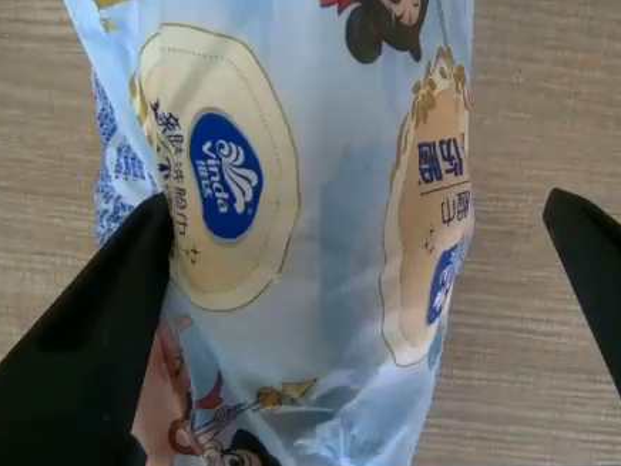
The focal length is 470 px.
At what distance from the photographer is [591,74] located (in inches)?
6.40

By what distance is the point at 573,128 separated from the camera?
167 millimetres

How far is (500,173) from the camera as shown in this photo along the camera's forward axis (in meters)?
0.17

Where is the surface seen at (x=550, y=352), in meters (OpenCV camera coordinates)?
(0.099, 0.049, 0.189)

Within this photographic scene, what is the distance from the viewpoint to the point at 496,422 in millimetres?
198

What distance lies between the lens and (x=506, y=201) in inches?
6.90

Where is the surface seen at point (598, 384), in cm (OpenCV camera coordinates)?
(12.1, 6.3, 19.2)

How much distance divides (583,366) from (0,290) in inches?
9.33

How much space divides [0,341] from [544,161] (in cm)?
22.5

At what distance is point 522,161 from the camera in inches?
6.74

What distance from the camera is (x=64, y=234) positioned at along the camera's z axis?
17.9 centimetres

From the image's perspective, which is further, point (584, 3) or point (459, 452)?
point (459, 452)

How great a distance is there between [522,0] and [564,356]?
13.9 centimetres

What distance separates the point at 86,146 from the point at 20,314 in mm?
75

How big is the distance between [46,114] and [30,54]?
0.02m

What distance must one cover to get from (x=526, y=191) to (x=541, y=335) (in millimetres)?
60

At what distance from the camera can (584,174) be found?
171 millimetres

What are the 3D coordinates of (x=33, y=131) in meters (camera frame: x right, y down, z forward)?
(-0.099, -0.036, 0.170)

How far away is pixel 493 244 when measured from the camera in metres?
0.18
